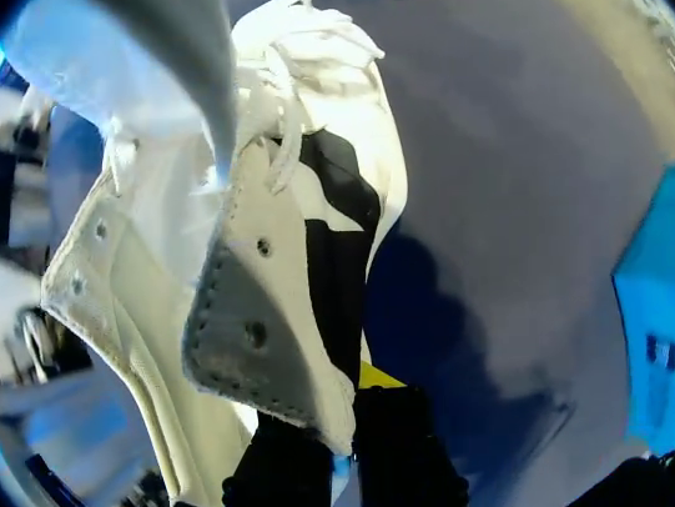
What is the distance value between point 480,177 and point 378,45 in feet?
0.534

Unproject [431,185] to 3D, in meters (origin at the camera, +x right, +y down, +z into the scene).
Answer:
(0.073, -0.054, 0.193)

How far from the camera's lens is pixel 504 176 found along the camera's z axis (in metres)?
0.184

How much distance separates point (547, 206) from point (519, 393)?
179 millimetres

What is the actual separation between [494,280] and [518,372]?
9.6 centimetres

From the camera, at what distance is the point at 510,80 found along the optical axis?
0.180 metres

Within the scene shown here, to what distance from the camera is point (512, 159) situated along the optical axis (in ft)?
0.601

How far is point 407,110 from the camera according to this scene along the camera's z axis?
195mm

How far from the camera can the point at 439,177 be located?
0.192 metres

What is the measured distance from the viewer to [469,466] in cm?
18.5

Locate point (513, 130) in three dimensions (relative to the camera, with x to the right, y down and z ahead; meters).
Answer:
(0.159, -0.115, 0.182)

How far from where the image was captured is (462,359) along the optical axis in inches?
7.48

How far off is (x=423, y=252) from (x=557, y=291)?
141mm

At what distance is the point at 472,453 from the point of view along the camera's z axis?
0.186m

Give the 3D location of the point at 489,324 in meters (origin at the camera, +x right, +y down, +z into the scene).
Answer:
(0.127, 0.058, 0.187)

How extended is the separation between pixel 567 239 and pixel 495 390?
157 mm

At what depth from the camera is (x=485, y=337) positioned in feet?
0.614

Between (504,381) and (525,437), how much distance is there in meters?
0.099
